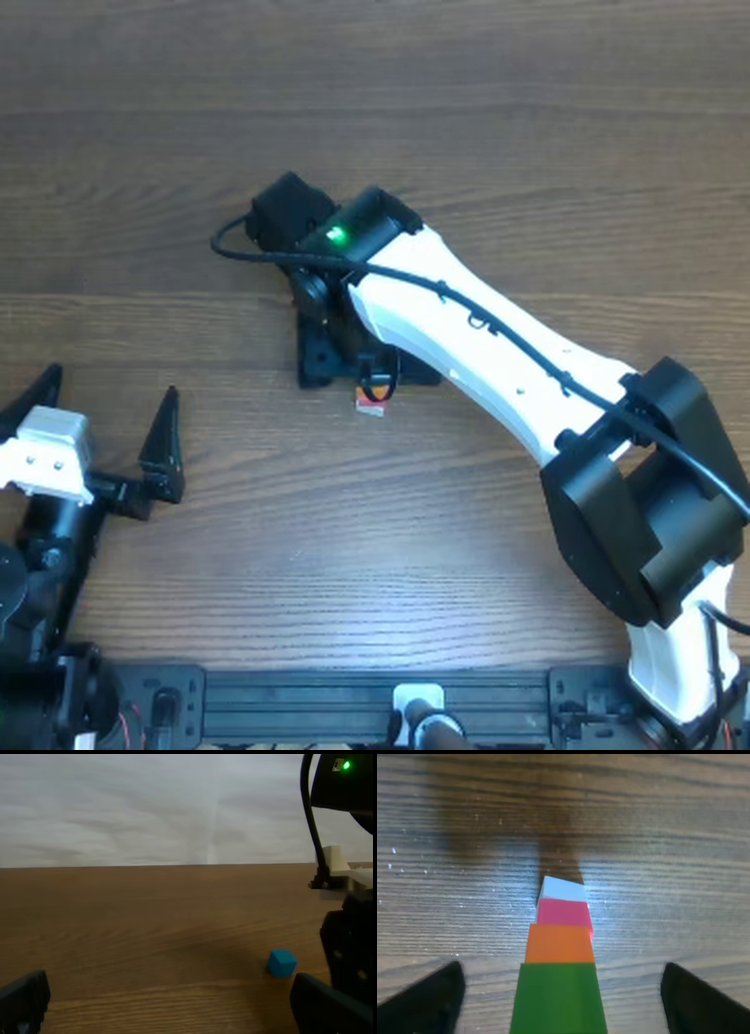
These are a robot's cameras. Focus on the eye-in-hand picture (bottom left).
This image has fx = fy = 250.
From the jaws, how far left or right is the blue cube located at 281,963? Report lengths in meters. right 0.139 m
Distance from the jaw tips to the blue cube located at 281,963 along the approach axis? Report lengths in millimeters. about 194 mm
